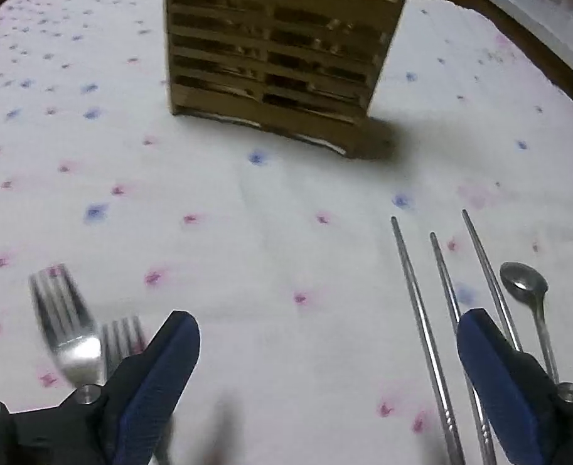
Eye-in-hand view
How far is the point at [218, 447] from me, looking through this camera? In cm, please.
=> 14.7
Hey, which is nearer the camera, the point at [264, 219] or the point at [70, 83]?
=> point at [264, 219]
If you measured straight from the point at [418, 432] to the point at [264, 219] with a ruler, what would you get? In cm, please.
=> 14.3
Which is farther from the spot the photo was taken from, the point at [125, 88] or the point at [359, 253]?
=> point at [125, 88]
I want to know how far the point at [565, 155] is from the camera. In cm, please.
=> 31.8
